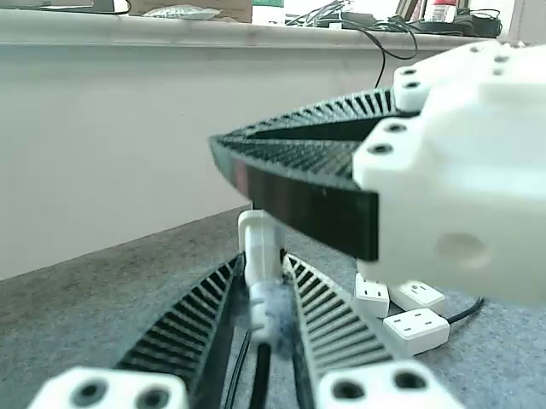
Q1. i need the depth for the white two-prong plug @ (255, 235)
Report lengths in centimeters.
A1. It's roughly 12.6 cm from the lens.

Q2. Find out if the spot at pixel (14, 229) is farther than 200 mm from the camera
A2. yes

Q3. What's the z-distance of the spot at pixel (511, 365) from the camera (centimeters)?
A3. That's 29.6 cm.

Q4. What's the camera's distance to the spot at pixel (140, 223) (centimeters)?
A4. 49.1 cm or so.

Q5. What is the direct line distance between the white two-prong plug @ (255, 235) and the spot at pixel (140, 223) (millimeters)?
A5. roughly 399 mm

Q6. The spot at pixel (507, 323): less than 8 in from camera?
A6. no

